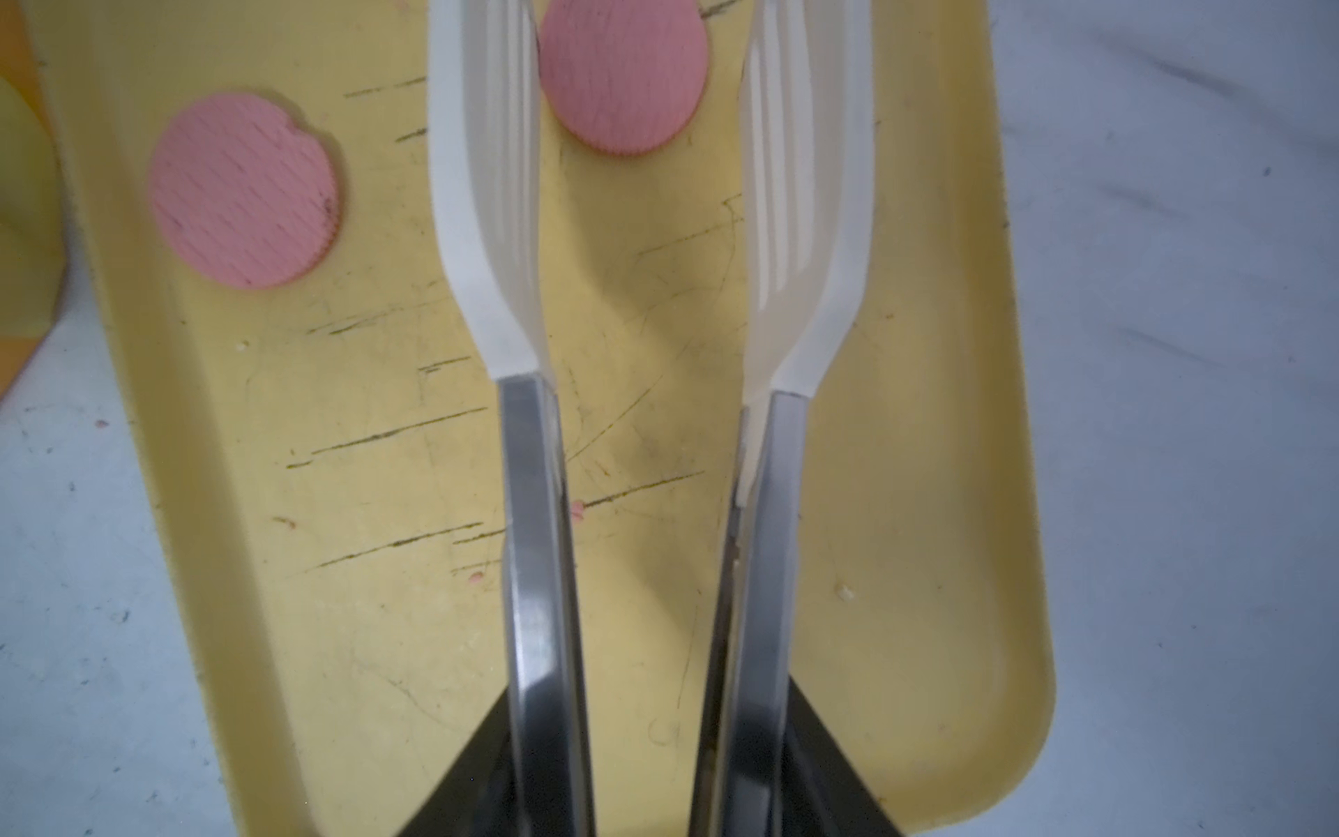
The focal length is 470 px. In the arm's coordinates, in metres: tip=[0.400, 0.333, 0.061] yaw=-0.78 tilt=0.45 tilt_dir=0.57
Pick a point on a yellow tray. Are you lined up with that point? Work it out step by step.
Yellow tray: at (309, 396)
Going straight down, the gripper lands at: (640, 612)
Offset right in the picture ≈ -0.085 m
Offset up in the picture ≈ 0.055 m
Picture right, in the arm's axes = (cos(yaw), sin(yaw)) = (cos(-0.78), sin(-0.78)) = (0.711, -0.703)
Picture up, in the arm's axes = (-sin(yaw), cos(yaw)) = (0.703, 0.711)
Move = offset right · picture right + offset up · picture up = -0.085 · (0.711, -0.703) + 0.055 · (0.703, 0.711) = (-0.022, 0.099) m
Goal = tip + move = (0.400, 0.333) + (-0.022, 0.099) = (0.378, 0.432) m
Distance to move = √((-0.022)² + 0.099²) = 0.101 m
Lined up (within 0.02 m)? 0.101 ≥ 0.02, so no
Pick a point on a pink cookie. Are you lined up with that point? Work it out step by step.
Pink cookie: at (244, 193)
Going straight down, the gripper lands at: (640, 612)
Offset right in the picture ≈ -0.096 m
Offset up in the picture ≈ 0.100 m
Picture right, in the arm's axes = (cos(yaw), sin(yaw)) = (cos(-0.78), sin(-0.78)) = (0.711, -0.703)
Picture up, in the arm's axes = (-sin(yaw), cos(yaw)) = (0.703, 0.711)
Move = offset right · picture right + offset up · picture up = -0.096 · (0.711, -0.703) + 0.100 · (0.703, 0.711) = (0.002, 0.139) m
Goal = tip + move = (0.400, 0.333) + (0.002, 0.139) = (0.402, 0.472) m
Distance to move = √(0.002² + 0.139²) = 0.139 m
Lined up (within 0.02 m)? 0.139 ≥ 0.02, so no
